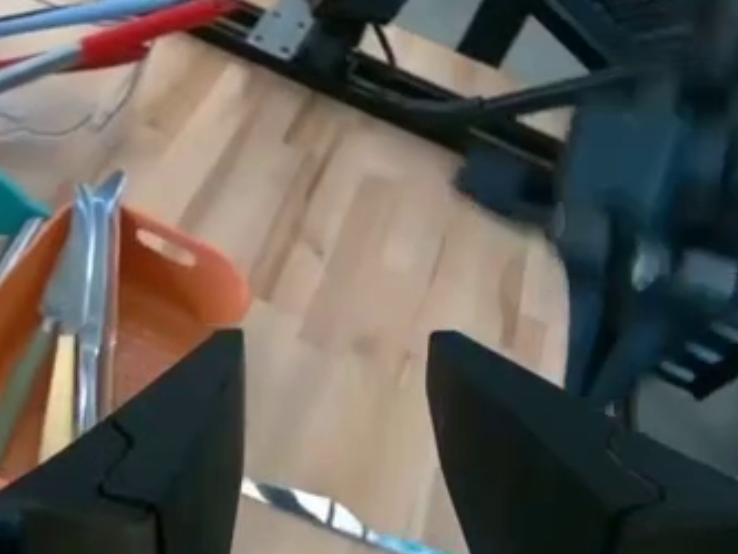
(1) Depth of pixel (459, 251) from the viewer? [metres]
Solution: 0.697 metres
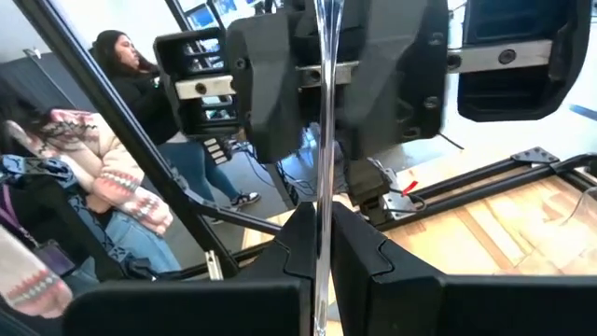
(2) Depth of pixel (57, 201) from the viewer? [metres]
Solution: 0.661 metres
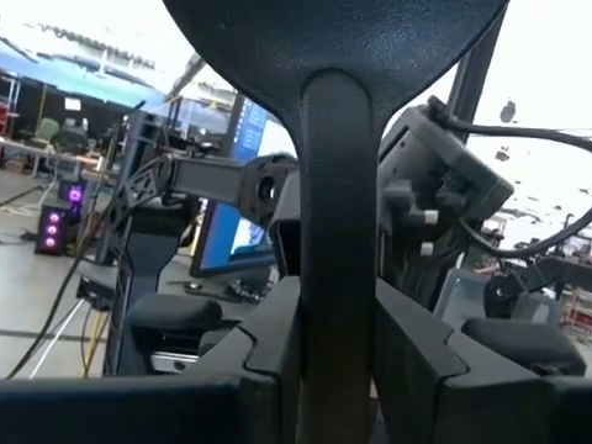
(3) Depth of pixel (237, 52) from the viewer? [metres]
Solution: 0.092 metres
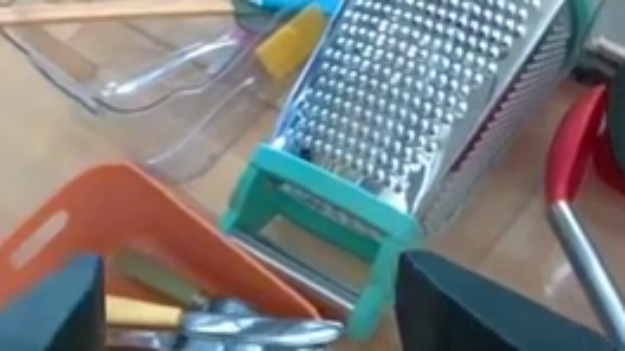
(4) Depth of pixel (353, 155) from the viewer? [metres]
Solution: 0.451 metres
